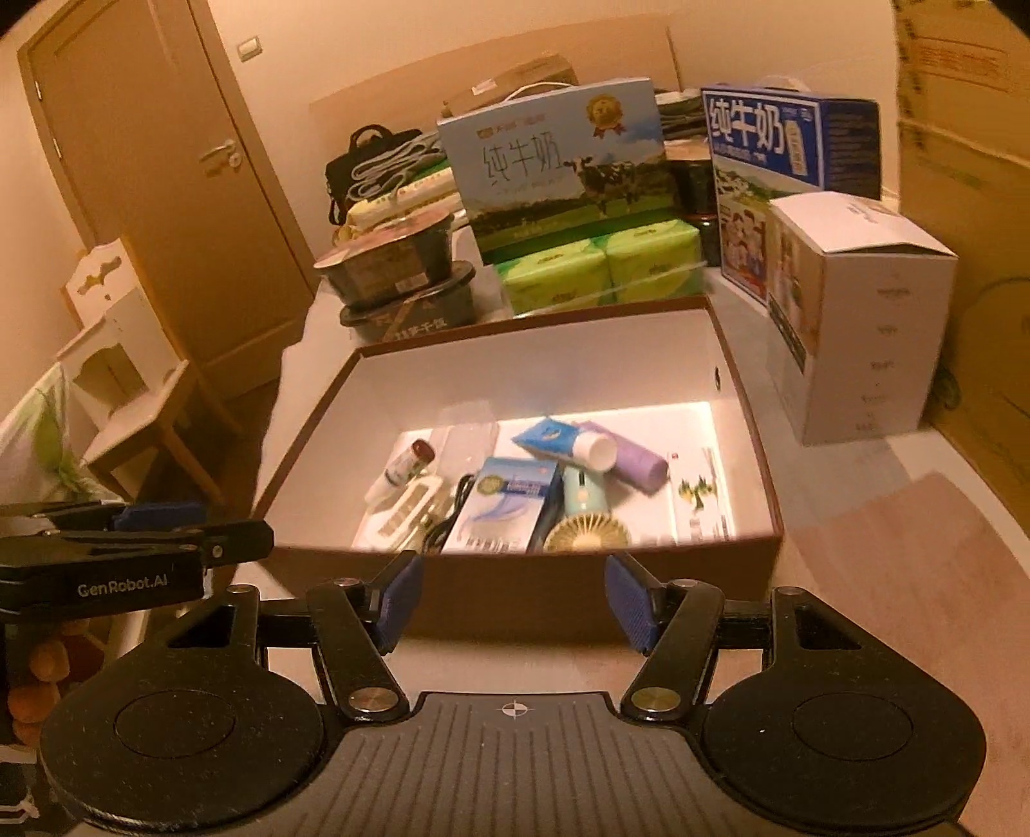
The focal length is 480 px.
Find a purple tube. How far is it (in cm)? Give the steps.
Pixel: (638, 466)
Opposite edges: (610, 473), (628, 439)
Size in pixels = √((628 − 610)² + (473 − 439)²) = 38 px
True size ≈ 3.2 cm
Distance from the camera = focal length × true size / size in pixels = 480 × 3.2 / 38 = 40.4 cm
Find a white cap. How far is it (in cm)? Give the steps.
Pixel: (591, 449)
Opposite edges: (573, 445), (616, 457)
Size in pixels = √((616 − 573)² + (457 − 445)²) = 45 px
True size ≈ 3.4 cm
Distance from the camera = focal length × true size / size in pixels = 480 × 3.4 / 45 = 36.3 cm
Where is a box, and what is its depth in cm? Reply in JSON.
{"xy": [860, 289], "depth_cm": 26.8}
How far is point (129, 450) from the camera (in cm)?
109.9
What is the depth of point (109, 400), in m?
1.24
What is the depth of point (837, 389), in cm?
32.8
